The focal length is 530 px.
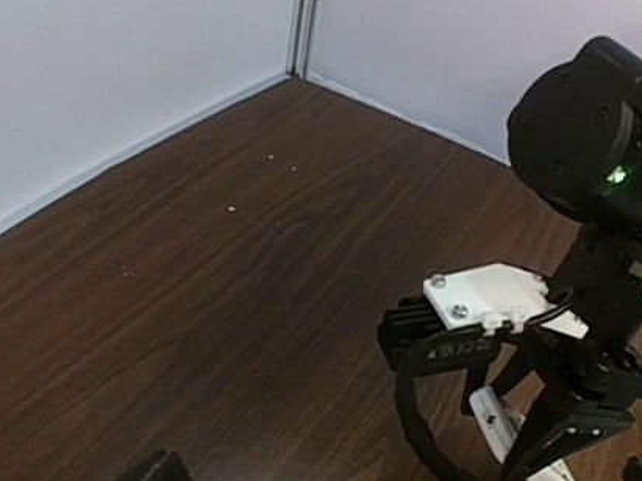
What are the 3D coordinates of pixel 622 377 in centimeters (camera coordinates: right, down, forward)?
(13.9, 6.6, 21.3)

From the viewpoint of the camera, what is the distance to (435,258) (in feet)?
1.75

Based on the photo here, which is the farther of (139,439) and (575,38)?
(575,38)

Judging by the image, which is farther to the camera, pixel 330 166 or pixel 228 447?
pixel 330 166

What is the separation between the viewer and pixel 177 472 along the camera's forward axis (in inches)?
3.81

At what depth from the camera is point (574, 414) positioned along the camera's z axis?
216 mm

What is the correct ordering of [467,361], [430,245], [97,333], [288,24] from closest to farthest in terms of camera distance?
1. [467,361]
2. [97,333]
3. [430,245]
4. [288,24]

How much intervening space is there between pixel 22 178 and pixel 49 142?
50mm

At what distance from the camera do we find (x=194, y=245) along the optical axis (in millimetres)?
510

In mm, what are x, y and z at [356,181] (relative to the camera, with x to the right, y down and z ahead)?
(43, -70, 621)

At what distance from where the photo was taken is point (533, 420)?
23.8 centimetres

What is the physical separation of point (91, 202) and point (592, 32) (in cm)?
65.4

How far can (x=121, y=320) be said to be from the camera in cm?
43.2

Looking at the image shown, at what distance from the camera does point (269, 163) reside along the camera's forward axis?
2.070ft

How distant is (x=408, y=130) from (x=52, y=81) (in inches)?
18.84

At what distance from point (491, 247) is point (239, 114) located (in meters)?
0.39

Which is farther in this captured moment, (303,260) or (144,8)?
(144,8)

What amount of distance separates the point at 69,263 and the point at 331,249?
26.2 centimetres

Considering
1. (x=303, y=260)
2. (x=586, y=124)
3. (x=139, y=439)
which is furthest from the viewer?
(x=303, y=260)

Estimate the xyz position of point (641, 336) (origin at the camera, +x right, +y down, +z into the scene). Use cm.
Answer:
(33.0, 10.5, 47.0)

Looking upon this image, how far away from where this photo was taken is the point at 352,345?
0.44 m

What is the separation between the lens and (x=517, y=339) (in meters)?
0.24

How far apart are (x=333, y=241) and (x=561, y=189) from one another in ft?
1.21
